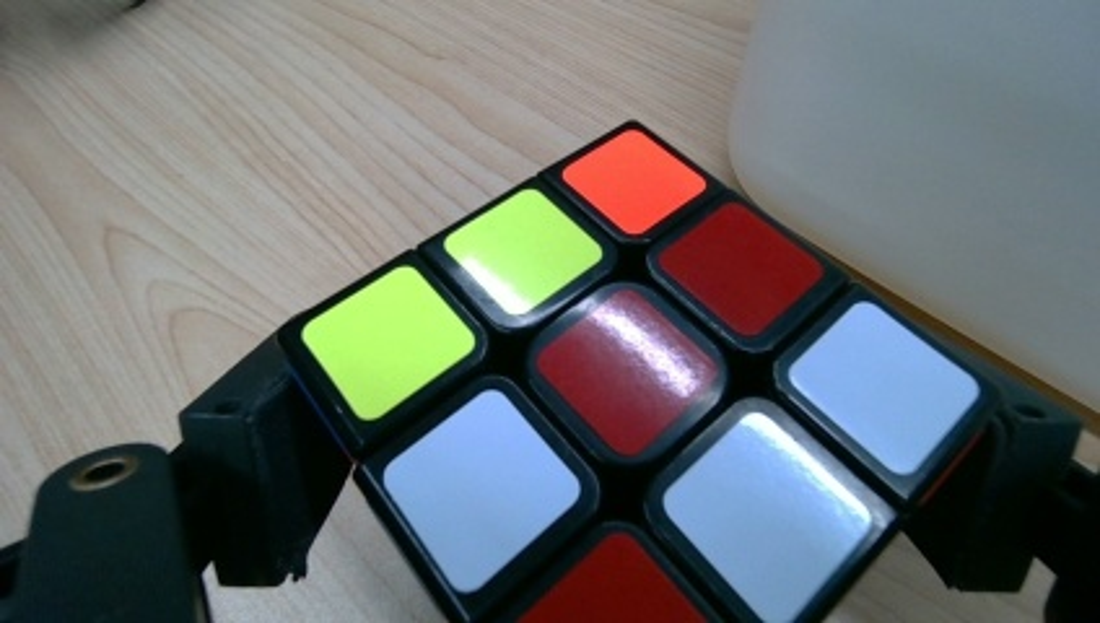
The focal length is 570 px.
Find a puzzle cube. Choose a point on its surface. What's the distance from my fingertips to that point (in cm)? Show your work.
Where the fingertips would meet: at (593, 344), depth ≈ 11.2 cm
Puzzle cube: at (623, 390), depth ≈ 6.8 cm
Forward = object depth - fingertip depth = 6.8 - 11.2 = -4.4 cm
Right of the fingertips ≈ 0.0 cm
Down from the fingertips ≈ 0.3 cm
Total distance = √(forward² + right² + down²) = √((-4.4)² + 0.0² + 0.3²) = 4.4 cm
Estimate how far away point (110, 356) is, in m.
0.156
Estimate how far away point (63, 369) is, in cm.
15.5
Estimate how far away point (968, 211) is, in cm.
11.4
